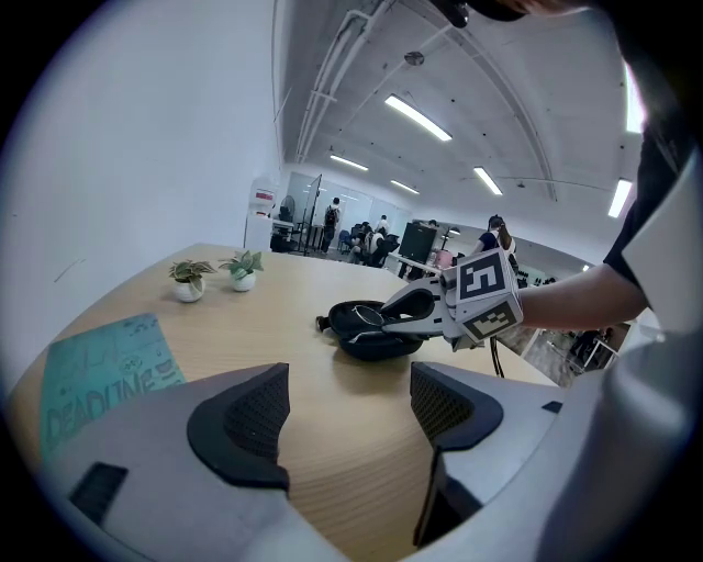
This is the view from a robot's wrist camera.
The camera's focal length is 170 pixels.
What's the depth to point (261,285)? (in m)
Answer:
0.40
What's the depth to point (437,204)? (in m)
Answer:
4.83
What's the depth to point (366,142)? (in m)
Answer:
4.02
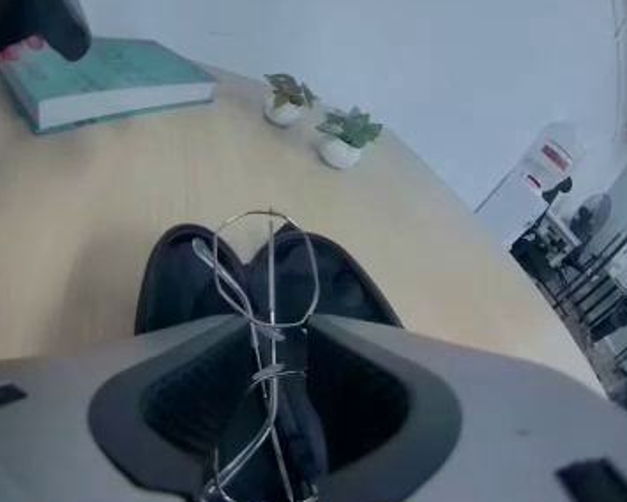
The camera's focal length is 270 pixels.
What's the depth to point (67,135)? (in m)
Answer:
0.16
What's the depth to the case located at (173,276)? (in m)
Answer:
0.14
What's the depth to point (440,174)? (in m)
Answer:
1.23
